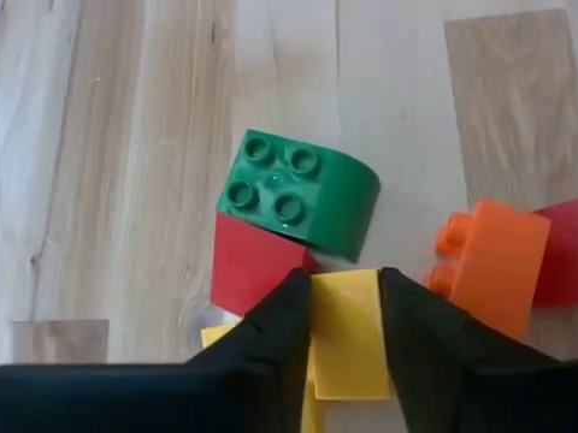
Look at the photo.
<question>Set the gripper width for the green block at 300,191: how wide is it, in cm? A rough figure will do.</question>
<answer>3</answer>
